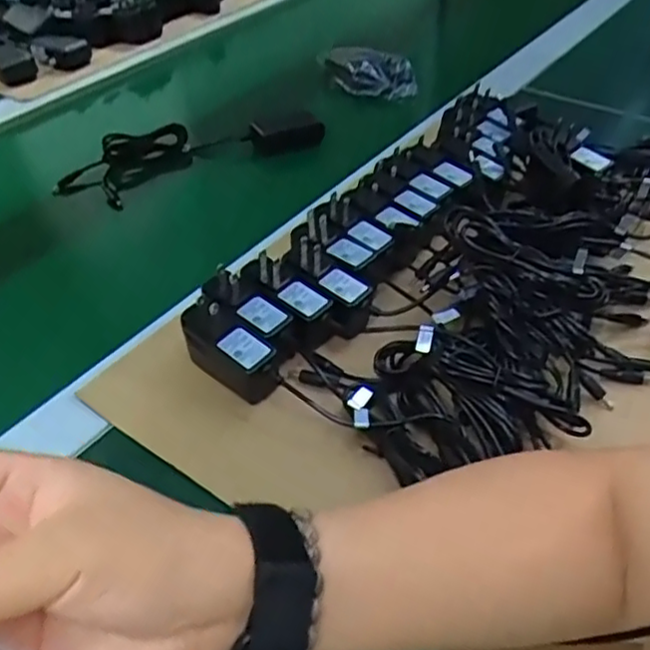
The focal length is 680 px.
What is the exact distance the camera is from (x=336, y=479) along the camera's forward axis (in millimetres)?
423

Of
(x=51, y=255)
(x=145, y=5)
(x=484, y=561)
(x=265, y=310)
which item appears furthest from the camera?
(x=51, y=255)

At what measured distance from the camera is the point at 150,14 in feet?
3.11

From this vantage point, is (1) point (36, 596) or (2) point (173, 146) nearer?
(1) point (36, 596)

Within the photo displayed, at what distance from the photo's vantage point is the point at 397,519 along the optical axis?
0.28 meters

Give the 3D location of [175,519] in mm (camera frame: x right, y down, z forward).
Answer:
(-51, 67, 233)

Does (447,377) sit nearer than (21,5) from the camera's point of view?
Yes

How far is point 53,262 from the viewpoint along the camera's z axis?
1.09 metres

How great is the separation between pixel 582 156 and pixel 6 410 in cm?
105.3

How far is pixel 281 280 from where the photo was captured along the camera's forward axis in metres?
0.48

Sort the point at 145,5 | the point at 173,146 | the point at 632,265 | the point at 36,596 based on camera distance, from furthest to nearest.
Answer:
the point at 145,5, the point at 173,146, the point at 632,265, the point at 36,596

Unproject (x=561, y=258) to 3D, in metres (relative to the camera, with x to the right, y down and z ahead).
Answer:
(0.178, -0.050, 0.511)

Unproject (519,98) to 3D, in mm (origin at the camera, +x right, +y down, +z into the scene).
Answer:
(241, -280, 838)

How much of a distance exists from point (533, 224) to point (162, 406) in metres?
0.30

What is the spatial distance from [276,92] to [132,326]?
0.43 metres

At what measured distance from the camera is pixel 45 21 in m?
0.94

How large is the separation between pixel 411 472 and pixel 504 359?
4.28 inches

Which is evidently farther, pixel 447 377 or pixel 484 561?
pixel 447 377

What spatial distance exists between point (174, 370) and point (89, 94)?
584 mm

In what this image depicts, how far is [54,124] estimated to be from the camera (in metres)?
1.00

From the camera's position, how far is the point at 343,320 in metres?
0.47

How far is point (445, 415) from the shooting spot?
1.379 feet

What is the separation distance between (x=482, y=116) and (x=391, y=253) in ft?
0.73
